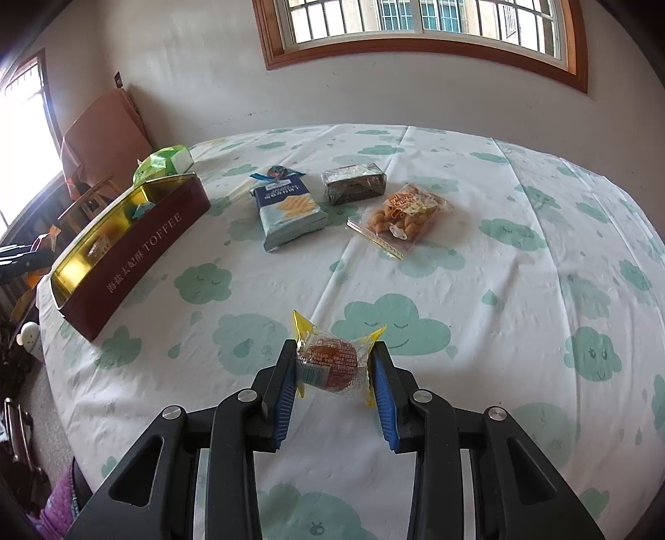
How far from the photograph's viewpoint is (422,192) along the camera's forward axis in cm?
21.8

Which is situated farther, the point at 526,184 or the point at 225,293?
the point at 526,184

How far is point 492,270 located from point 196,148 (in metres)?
0.836

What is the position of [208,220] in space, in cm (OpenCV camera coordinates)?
(-15.1, -7.4, 27.7)

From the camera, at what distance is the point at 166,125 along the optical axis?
4.848ft

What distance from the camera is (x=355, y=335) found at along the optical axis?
150 millimetres

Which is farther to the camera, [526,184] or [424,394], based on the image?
[526,184]

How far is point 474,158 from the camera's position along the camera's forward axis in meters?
0.315

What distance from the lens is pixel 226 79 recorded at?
107.2cm

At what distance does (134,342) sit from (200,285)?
81 mm

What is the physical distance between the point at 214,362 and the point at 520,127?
1.260 meters

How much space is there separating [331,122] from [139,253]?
46.83 inches

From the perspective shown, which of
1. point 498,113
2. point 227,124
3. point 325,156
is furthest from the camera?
point 227,124

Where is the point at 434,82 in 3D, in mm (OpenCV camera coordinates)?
(419, -836, 769)

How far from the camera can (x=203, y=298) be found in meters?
0.189

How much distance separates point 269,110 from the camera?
1.164m

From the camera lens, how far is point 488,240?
0.621 ft
